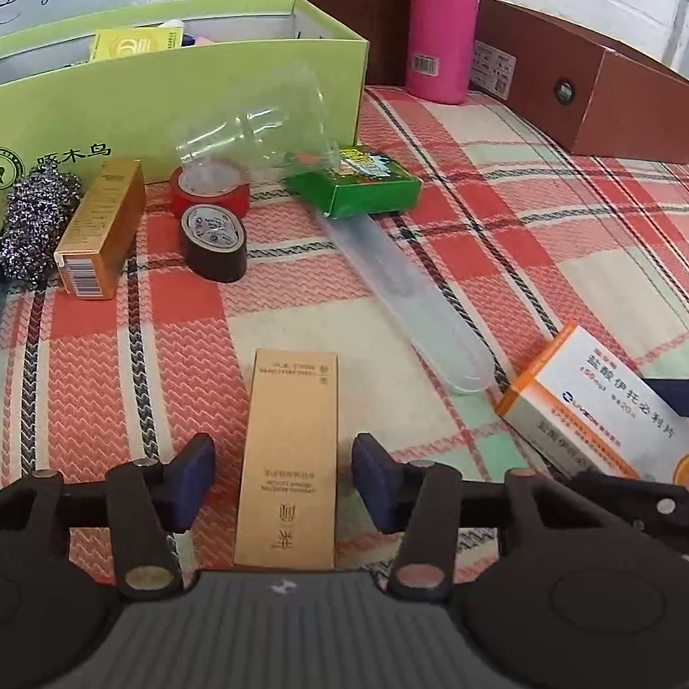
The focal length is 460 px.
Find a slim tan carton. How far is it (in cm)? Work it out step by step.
Location: (291, 442)
Opposite edges: (244, 457), (336, 462)
Size in the image = sqrt((336 - 244)**2 + (462 - 457)**2) = 92 px
Physical size ~ 2.8 cm
Depth = focal length * physical size / size in the image = 460 * 2.8 / 92 = 14.0 cm
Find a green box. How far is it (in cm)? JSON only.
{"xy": [26, 98], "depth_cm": 20.0}
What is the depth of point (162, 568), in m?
0.060
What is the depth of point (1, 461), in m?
0.153
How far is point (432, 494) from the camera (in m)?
0.087
